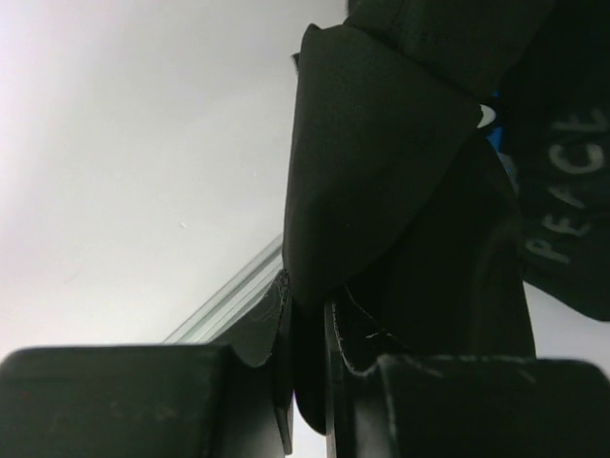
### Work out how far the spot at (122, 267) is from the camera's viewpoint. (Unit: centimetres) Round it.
Depth: 33 cm.

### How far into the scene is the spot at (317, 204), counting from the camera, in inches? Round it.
5 in.

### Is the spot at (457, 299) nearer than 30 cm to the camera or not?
Yes.

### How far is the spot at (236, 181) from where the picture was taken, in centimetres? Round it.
The depth is 35 cm.

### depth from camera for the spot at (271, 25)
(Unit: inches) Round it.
It's about 12 in away.

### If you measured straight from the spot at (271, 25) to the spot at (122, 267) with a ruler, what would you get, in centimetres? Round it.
About 24 cm.

